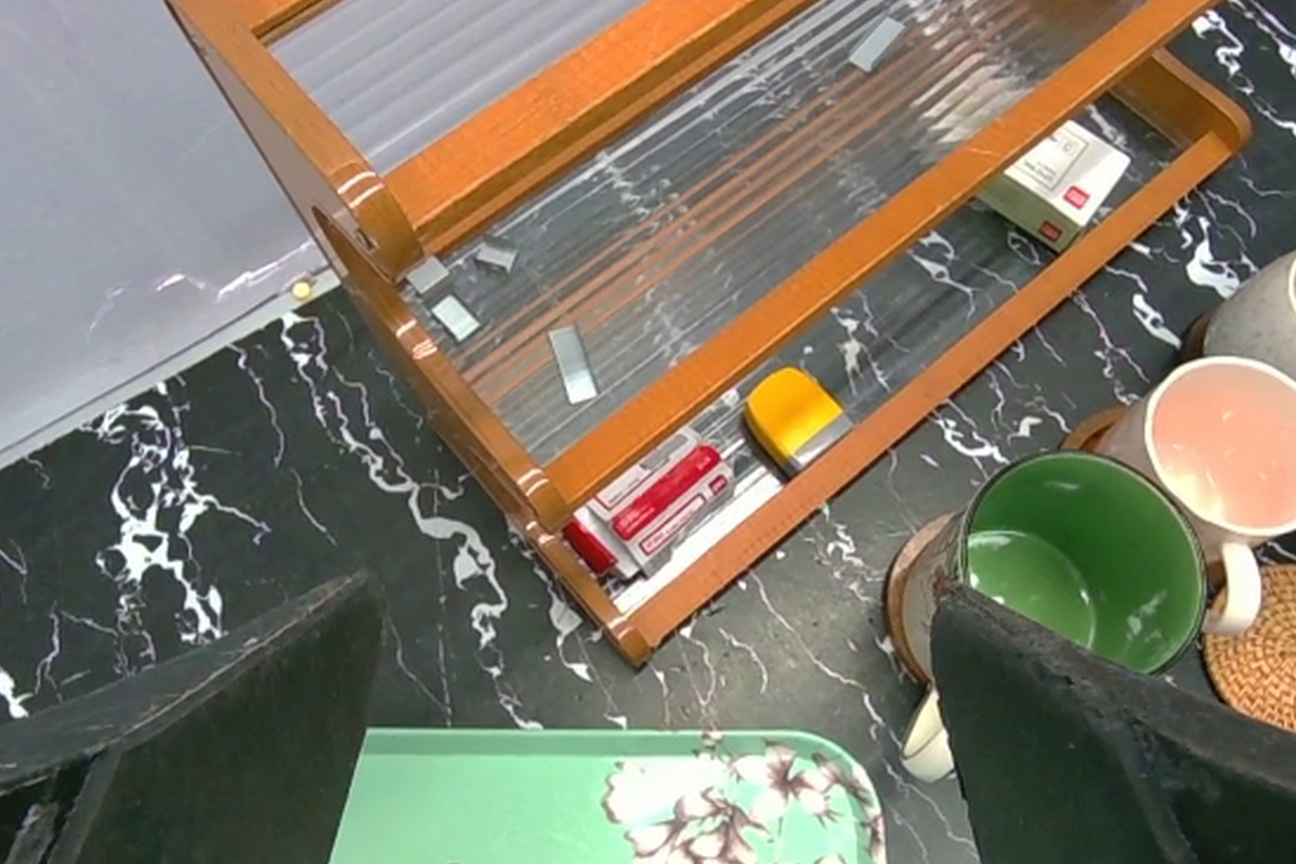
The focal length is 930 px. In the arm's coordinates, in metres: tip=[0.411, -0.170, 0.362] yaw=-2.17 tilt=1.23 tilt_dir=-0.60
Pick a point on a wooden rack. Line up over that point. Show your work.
Wooden rack: at (378, 223)
Where the gripper would land: (653, 758)
Error right in the picture ~ -0.068 m
Error up in the picture ~ 0.105 m
Picture right, in the arm's axes = (cos(yaw), sin(yaw)) = (cos(-2.17), sin(-2.17)) = (-0.564, -0.826)
Picture up, in the arm's axes = (-sin(yaw), cos(yaw)) = (0.826, -0.564)
Move = error right * picture right + error up * picture up = -0.068 * (-0.564, -0.826) + 0.105 * (0.826, -0.564) = (0.125, -0.003) m
Goal = tip + move = (0.411, -0.170) + (0.125, -0.003) = (0.536, -0.173) m
Length of the move = sqrt(0.125**2 + (-0.003)**2) = 0.125 m
Lined up to begin with (within 0.02 m)? 0.125 >= 0.02, so no
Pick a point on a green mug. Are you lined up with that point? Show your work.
Green mug: at (1065, 537)
Where the gripper would land: (653, 758)
Error right in the picture ~ 0.204 m
Error up in the picture ~ 0.104 m
Picture right, in the arm's axes = (cos(yaw), sin(yaw)) = (cos(-2.17), sin(-2.17)) = (-0.564, -0.826)
Picture up, in the arm's axes = (-sin(yaw), cos(yaw)) = (0.826, -0.564)
Move = error right * picture right + error up * picture up = 0.204 * (-0.564, -0.826) + 0.104 * (0.826, -0.564) = (-0.029, -0.227) m
Goal = tip + move = (0.411, -0.170) + (-0.029, -0.227) = (0.382, -0.397) m
Length of the move = sqrt((-0.029)**2 + (-0.227)**2) = 0.229 m
Lined up (within 0.02 m)? 0.229 >= 0.02, so no
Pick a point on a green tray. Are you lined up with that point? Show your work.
Green tray: at (714, 860)
Where the gripper would land: (653, 758)
Error right in the picture ~ 0.031 m
Error up in the picture ~ -0.047 m
Picture right, in the arm's axes = (cos(yaw), sin(yaw)) = (cos(-2.17), sin(-2.17)) = (-0.564, -0.826)
Picture up, in the arm's axes = (-sin(yaw), cos(yaw)) = (0.826, -0.564)
Move = error right * picture right + error up * picture up = 0.031 * (-0.564, -0.826) + (-0.047) * (0.826, -0.564) = (-0.056, 0.001) m
Goal = tip + move = (0.411, -0.170) + (-0.056, 0.001) = (0.355, -0.169) m
Length of the move = sqrt((-0.056)**2 + 0.001**2) = 0.056 m
Lined up (within 0.02 m)? 0.056 >= 0.02, so no
